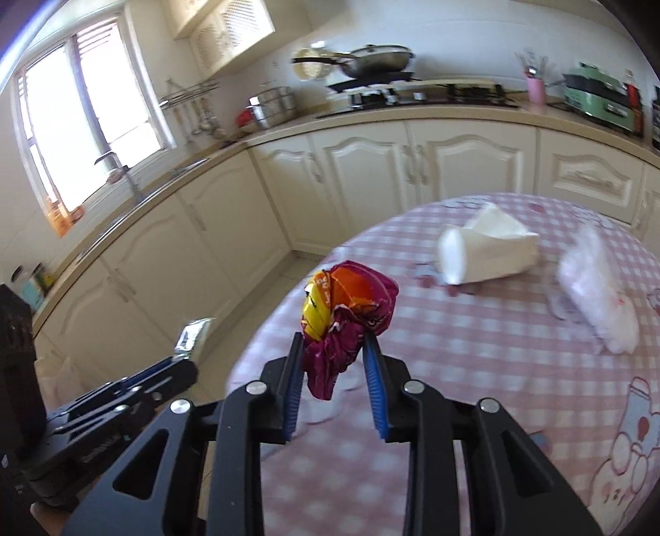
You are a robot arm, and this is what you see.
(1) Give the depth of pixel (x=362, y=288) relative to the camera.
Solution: 4.5 inches
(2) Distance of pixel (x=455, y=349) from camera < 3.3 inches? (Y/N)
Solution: N
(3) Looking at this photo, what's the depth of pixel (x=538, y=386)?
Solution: 4.8 inches
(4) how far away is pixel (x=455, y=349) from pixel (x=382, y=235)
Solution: 6.7 inches
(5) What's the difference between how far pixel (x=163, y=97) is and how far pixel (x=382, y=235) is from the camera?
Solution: 28.9 inches
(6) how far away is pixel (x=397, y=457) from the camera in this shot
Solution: 4.9 inches
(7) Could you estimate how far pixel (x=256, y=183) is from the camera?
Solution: 47.5 inches
